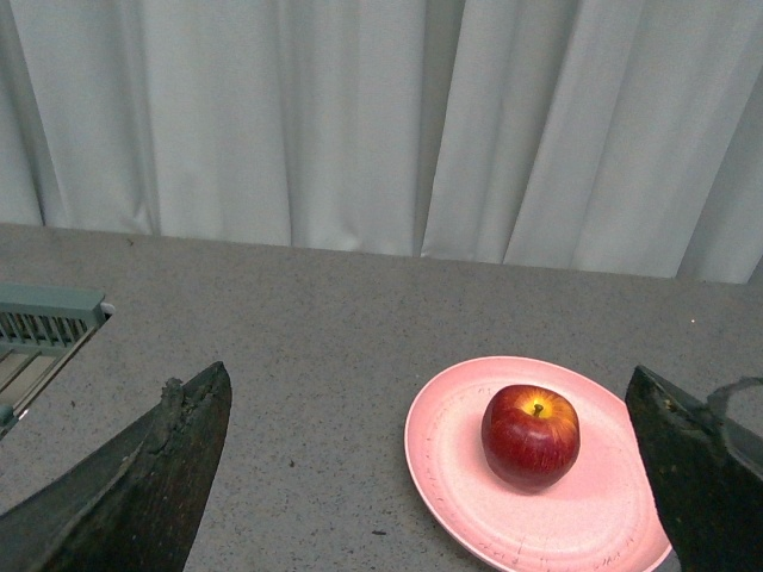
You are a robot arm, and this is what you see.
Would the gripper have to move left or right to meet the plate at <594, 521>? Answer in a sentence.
Horizontally, the plate at <594, 521> is offset from the gripper to the right.
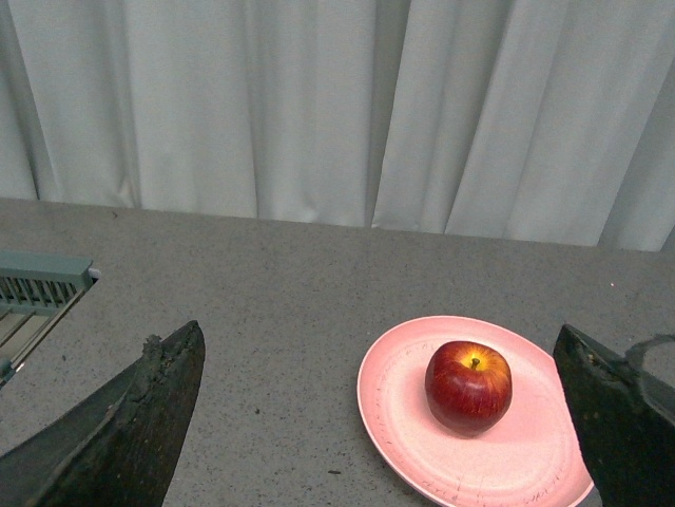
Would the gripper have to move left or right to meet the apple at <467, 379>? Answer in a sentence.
Horizontally, the apple at <467, 379> is offset from the gripper to the right.
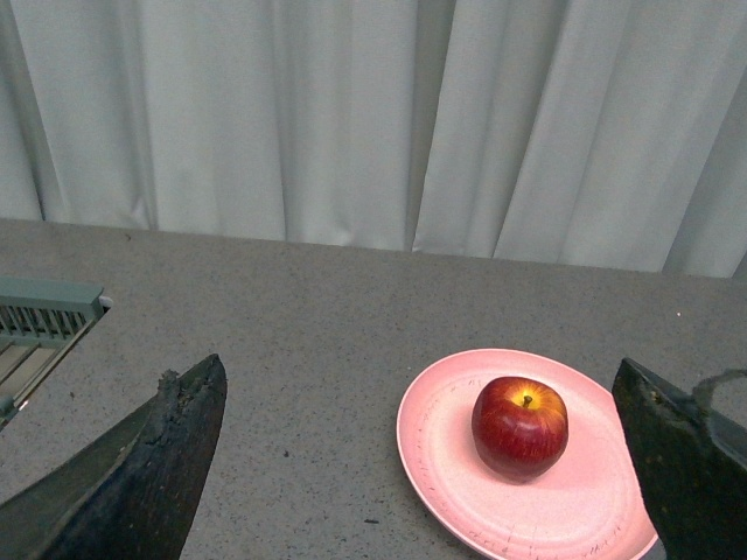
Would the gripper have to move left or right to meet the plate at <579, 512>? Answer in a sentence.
Horizontally, the plate at <579, 512> is offset from the gripper to the right.
